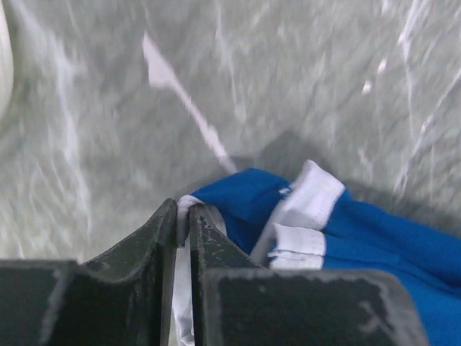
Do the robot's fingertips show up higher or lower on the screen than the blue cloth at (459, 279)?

higher

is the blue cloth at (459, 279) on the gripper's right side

yes

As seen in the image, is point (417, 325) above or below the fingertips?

below

